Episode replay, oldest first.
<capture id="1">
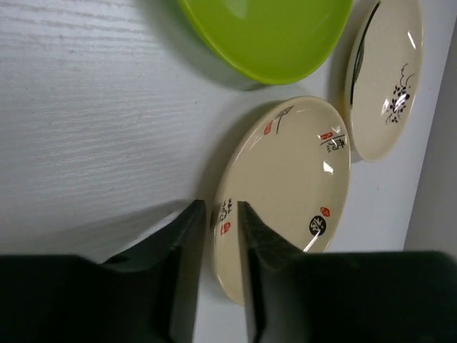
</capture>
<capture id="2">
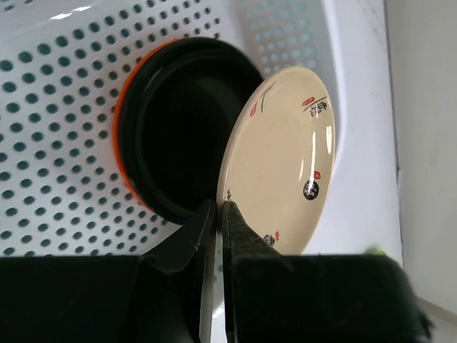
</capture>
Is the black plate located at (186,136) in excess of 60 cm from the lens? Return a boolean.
false
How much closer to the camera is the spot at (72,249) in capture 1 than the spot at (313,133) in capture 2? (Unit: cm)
10
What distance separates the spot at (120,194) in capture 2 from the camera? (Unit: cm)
23
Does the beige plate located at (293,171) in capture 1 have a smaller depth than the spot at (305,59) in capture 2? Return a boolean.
true
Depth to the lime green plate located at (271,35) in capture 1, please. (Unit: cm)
15
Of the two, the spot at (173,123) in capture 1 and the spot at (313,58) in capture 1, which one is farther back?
spot at (313,58) in capture 1
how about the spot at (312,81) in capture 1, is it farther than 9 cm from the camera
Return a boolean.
true
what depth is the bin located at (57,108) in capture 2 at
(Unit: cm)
19
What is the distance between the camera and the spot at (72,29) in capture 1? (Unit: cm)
10
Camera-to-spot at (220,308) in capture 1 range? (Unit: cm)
20
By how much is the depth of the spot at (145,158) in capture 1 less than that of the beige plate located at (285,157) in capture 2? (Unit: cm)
7
